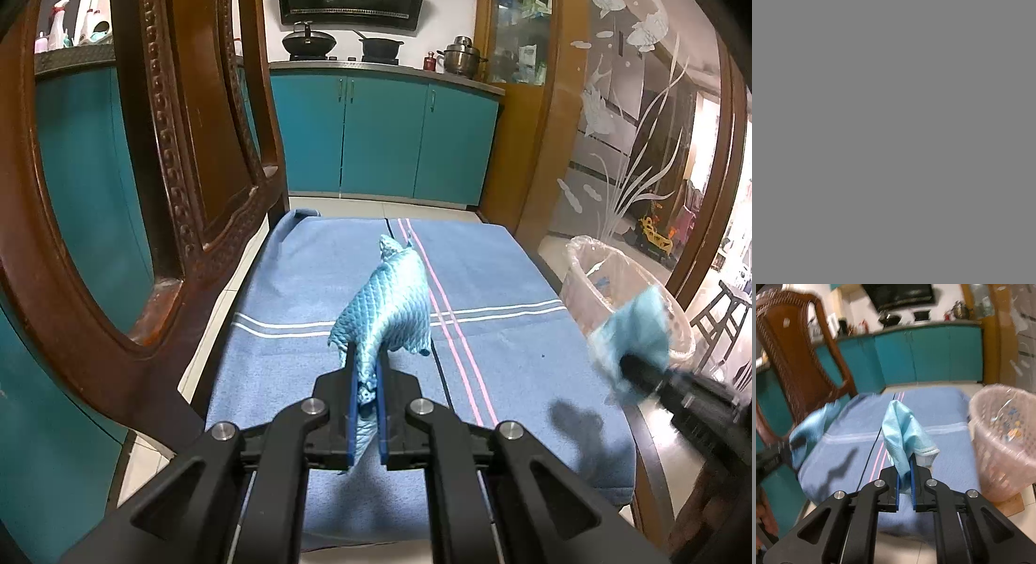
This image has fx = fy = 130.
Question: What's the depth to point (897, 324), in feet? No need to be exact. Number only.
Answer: 5

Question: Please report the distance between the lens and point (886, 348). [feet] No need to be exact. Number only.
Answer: 5

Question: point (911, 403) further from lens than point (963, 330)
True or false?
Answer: False.

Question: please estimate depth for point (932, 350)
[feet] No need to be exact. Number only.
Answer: 4

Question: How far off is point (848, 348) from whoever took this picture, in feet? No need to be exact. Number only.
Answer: 3

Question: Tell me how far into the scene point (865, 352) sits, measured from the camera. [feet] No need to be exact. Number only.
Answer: 4

